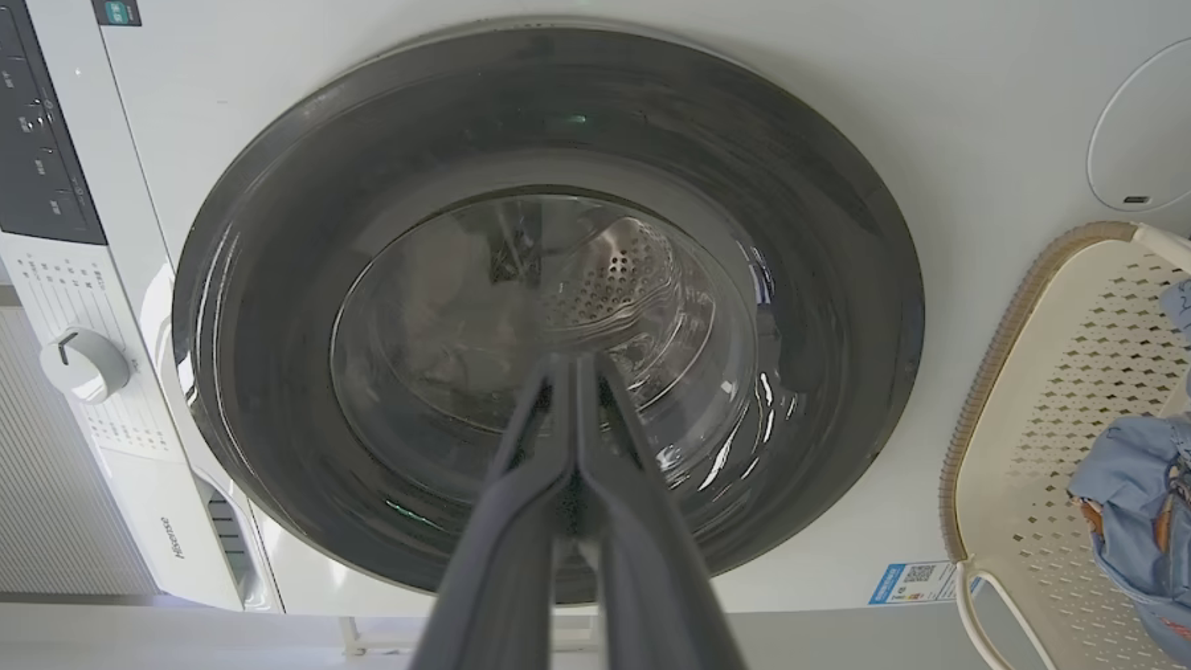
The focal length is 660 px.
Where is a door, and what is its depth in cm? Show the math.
Position in the image: (266, 319)
Edge pixels: (179, 325), (920, 278)
Size in the image = sqrt((920 - 179)**2 + (325 - 278)**2) = 742 px
Real size ~ 41.6 cm
Distance from the camera = focal length * real size / size in the image = 660 * 41.6 / 742 = 37.0 cm
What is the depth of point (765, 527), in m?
0.49
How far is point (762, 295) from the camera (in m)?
0.39
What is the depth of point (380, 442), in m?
0.48
